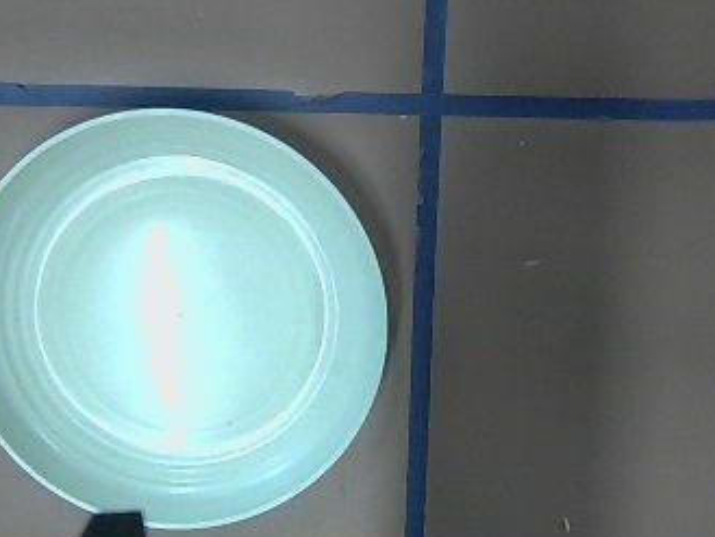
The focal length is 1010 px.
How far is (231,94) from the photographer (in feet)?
1.55

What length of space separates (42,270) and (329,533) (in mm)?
190

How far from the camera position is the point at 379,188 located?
18.85 inches

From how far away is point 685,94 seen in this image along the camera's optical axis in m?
0.47

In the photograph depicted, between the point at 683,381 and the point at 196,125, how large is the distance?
265 mm

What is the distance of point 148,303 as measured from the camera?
0.48 metres

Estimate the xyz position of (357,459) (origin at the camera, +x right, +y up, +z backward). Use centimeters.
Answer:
(0.0, -9.5, -49.5)

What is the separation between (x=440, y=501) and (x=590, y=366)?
10.0 centimetres

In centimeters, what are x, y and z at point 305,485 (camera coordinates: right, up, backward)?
(-2.5, -10.5, -48.3)

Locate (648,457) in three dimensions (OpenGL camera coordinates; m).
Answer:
(0.144, -0.094, -0.495)

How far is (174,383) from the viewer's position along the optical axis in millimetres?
487

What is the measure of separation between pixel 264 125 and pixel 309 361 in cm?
11.5

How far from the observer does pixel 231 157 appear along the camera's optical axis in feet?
1.55

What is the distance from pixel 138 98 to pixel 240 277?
9.6 centimetres

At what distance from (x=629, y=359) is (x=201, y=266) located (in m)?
0.21

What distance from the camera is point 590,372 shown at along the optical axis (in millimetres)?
490

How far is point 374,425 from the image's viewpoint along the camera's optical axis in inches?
19.41

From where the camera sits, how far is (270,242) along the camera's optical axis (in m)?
0.48
